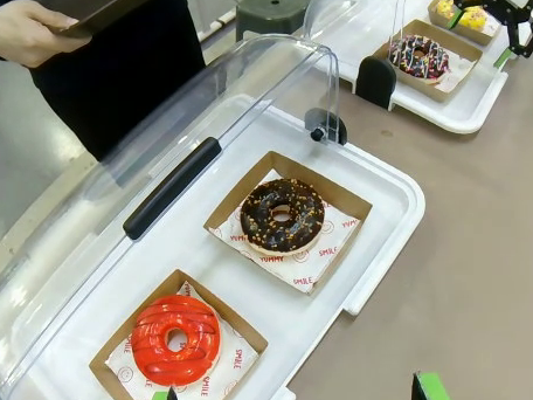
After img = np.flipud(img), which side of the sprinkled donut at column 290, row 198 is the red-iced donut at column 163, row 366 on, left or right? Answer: left
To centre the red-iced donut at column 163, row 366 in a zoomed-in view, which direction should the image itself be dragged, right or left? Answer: right
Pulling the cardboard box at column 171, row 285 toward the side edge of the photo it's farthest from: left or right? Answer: right
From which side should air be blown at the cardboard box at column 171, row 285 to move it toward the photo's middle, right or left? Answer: left
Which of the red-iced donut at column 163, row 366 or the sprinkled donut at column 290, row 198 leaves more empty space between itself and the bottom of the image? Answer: the sprinkled donut
